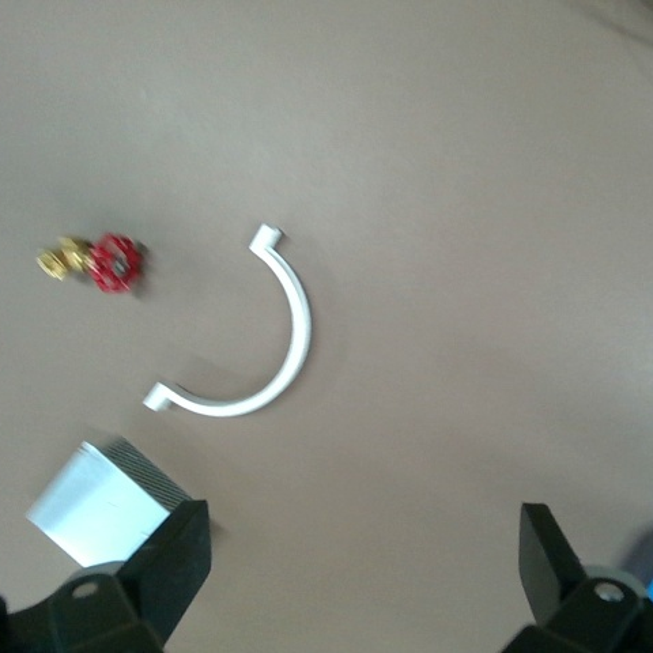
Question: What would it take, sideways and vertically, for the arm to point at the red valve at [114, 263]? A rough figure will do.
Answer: Left 23 cm; up 10 cm

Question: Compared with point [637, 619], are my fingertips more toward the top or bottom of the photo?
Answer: Top

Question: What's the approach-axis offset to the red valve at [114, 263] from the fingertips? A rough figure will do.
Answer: Around 30 cm

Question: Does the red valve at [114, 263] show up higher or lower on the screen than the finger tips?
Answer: Higher

